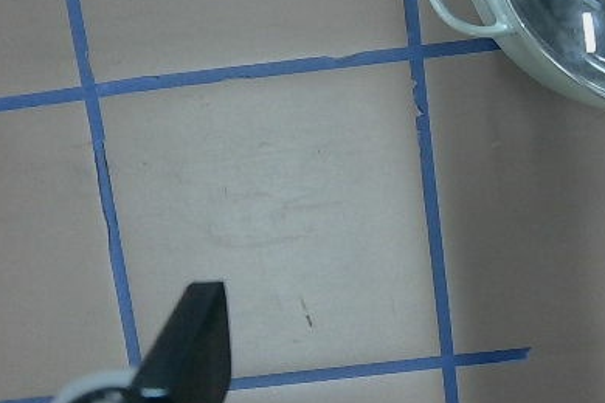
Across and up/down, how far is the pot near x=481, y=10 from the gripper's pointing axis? 0.036 metres to the right, 0.047 metres up
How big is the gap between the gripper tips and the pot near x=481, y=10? 0.306 metres
